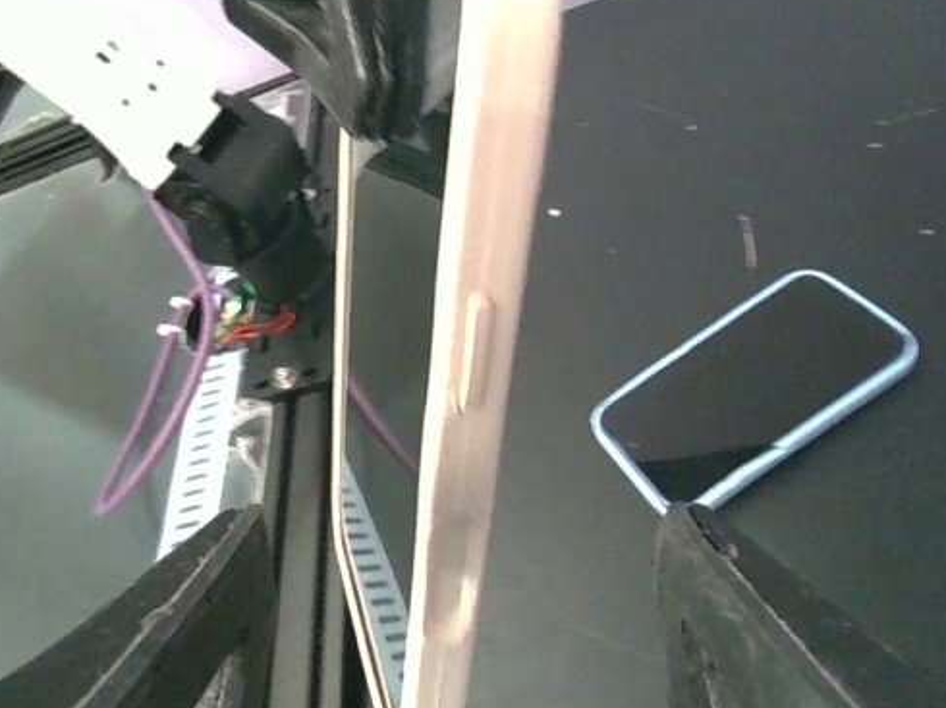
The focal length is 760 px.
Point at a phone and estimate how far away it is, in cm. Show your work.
Location: (807, 350)
Endpoints: (627, 475), (873, 305)
Size in the image = √((873 − 627)² + (475 − 305)²) = 299 px
True size ≈ 15.4 cm
Distance from the camera = focal length × true size / size in the image = 760 × 15.4 / 299 = 39.1 cm
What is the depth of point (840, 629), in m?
0.06
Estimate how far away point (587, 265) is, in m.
0.48
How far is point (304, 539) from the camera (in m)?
0.43
